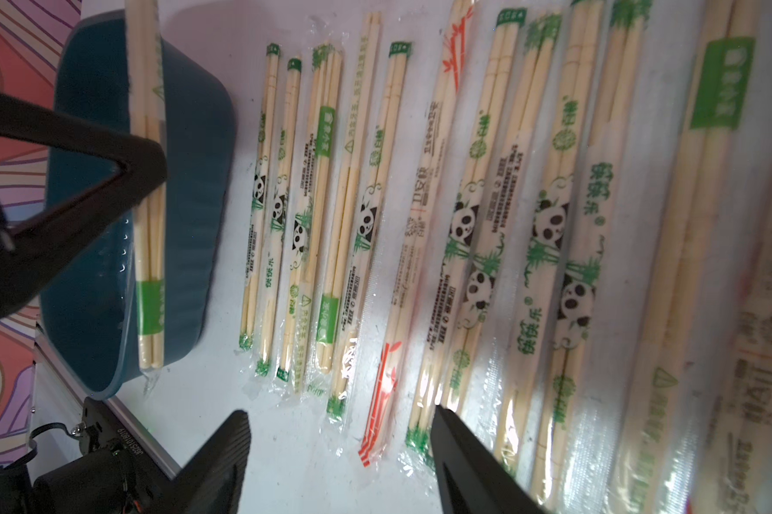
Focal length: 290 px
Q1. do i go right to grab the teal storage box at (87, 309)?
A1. No.

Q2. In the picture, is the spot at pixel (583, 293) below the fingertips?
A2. No.

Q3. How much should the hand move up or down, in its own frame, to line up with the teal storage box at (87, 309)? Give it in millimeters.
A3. It's 84 millimeters down in the gripper's frame.

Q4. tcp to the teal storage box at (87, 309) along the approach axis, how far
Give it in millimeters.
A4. The teal storage box at (87, 309): 175 millimeters.

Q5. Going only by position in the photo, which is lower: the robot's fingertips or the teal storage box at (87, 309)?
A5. The robot's fingertips are lower in the photo.

